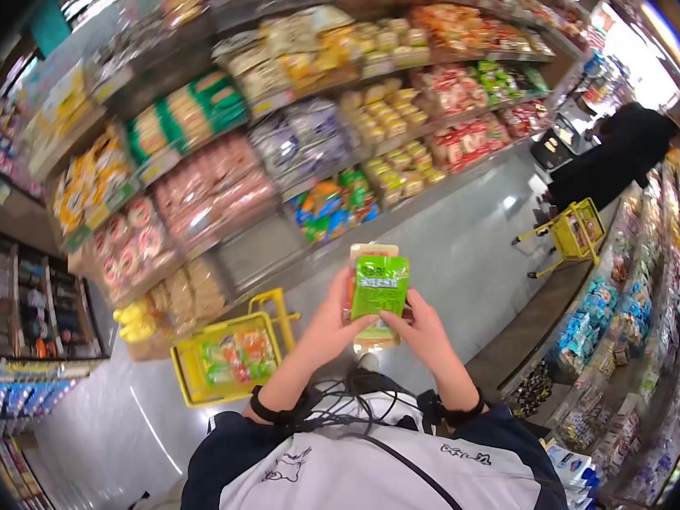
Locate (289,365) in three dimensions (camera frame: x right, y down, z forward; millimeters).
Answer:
(-64, 137, 302)

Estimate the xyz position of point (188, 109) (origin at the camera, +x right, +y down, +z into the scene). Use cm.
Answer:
(-36.5, -35.8, 48.5)

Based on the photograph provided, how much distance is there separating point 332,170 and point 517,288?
146.5 cm

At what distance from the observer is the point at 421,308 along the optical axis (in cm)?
31.7

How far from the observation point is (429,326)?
12.22 inches

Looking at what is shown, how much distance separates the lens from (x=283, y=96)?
50.6 cm

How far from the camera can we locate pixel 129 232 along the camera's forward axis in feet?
1.801

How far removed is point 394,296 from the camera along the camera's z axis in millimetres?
325

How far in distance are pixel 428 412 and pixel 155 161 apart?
73.6cm

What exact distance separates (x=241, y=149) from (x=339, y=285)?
0.486m

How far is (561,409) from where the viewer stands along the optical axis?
0.529 meters

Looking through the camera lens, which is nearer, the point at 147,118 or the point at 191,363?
the point at 147,118

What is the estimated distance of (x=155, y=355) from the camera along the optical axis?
2.878 ft

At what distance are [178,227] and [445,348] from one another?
0.627m

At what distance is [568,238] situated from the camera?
1.068m

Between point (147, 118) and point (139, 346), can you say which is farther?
point (139, 346)

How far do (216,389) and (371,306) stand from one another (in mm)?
1001

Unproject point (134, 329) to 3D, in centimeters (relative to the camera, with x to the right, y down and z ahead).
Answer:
(-70.2, 24.3, 66.0)

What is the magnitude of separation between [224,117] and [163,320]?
0.754 meters

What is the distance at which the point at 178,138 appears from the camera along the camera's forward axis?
469mm
